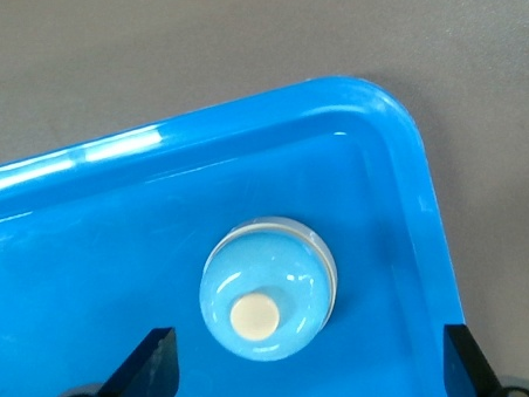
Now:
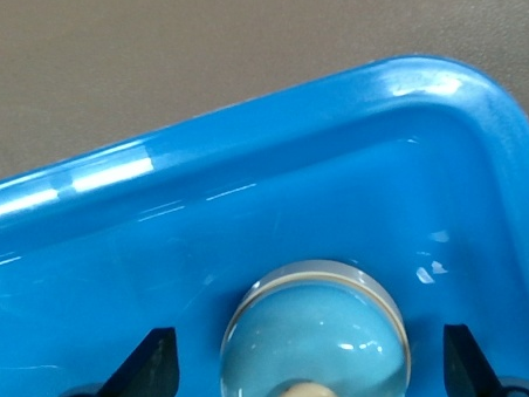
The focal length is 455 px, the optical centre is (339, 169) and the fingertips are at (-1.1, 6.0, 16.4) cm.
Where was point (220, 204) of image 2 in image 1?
[207, 173]
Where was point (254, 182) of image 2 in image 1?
[234, 157]
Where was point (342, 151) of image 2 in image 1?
[299, 139]
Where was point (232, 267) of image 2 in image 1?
[214, 218]
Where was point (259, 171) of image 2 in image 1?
[237, 150]
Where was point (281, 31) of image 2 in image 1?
[257, 48]
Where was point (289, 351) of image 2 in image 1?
[248, 275]
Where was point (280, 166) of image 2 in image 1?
[252, 147]
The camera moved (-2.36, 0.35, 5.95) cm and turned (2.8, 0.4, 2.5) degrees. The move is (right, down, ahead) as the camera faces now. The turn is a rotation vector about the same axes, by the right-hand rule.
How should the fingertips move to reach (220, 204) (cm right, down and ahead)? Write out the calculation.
Same point in image 1: (207, 173)
Lens distortion: small
Corrected for the turn = (207, 173) rotated by (-2.8, -0.4, -2.5) degrees = (204, 201)
Parallax in x = 204 - 220 = -16 px
Pixels from centre = 204 - 339 = -135 px
Depth = (focal length * move right - pixels from centre * move ahead) / parallax = (455 * (-2.36) - (-135) * 5.95) / (-16) = (-1073.8 - (-803.25)) / (-16) = -270.55 / (-16) = 16.9 cm
Right of the camera = (x - centre x) * depth / focal length = (220 - 339) * 16.9 / 455 = -4.4 cm
Down from the camera = (y - centre y) * depth / focal length = (204 - 169) * 16.9 / 455 = 1.3 cm
Offset = (right, down, depth) - fingertips = (-4.4, 1.3, 16.9) - (-1.1, 6.0, 16.4) = (-3.3, -4.7, 0.5) cm
Between the fingers? no
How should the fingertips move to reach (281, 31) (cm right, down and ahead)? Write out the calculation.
Same point in image 1: (257, 48)
Lens distortion: small
Corrected for the turn = (257, 48) rotated by (-2.8, -0.4, -2.5) degrees = (250, 75)
Parallax in y = 75 - 31 = 44 px
Pixels from centre = 75 - 169 = -94 px
Depth = (focal length * move down - pixels from centre * move ahead) / parallax = (455 * 0.35 - (-94) * 5.95) / 44 = (159.25 - (-559.3)) / 44 = 718.55 / 44 = 16.3 cm
Right of the camera = (x - centre x) * depth / focal length = (281 - 339) * 16.3 / 455 = -2.1 cm
Down from the camera = (y - centre y) * depth / focal length = (31 - 169) * 16.3 / 455 = -4.9 cm
Offset = (right, down, depth) - fingertips = (-2.1, -4.9, 16.3) - (-1.1, 6.0, 16.4) = (-1.0, -10.9, -0.1) cm
Between the fingers? no
